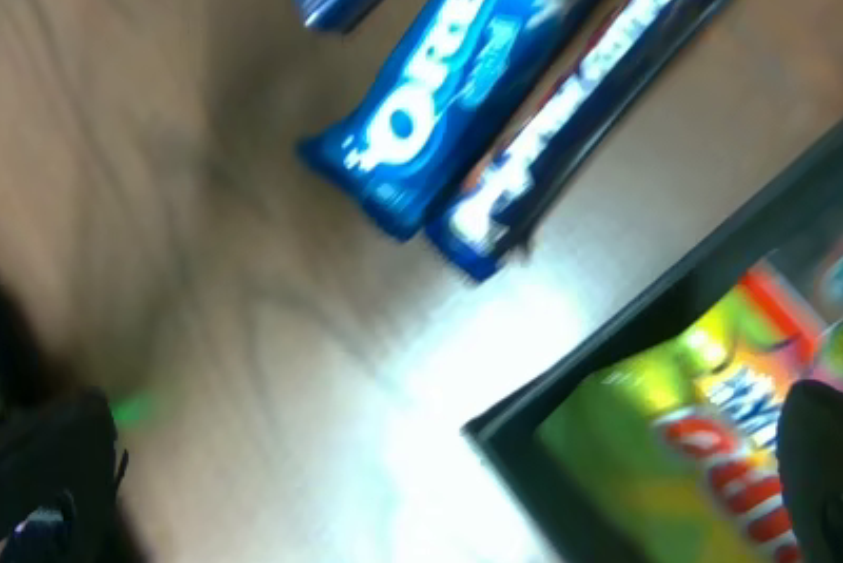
how much do we shift the wrist sideways to center the fingers on the blue packet at pixel (496, 22)
Answer in inches.
Answer: Right: 0.7 in.
I'd like the distance from the camera to the blue packet at pixel (496, 22). Answer in inches.
Answer: Approximately 8.8 in.
What vertical offset, in the gripper frame, lies between the blue packet at pixel (496, 22) and the gripper's approach axis? Answer in inches.
Answer: Up: 1.1 in.
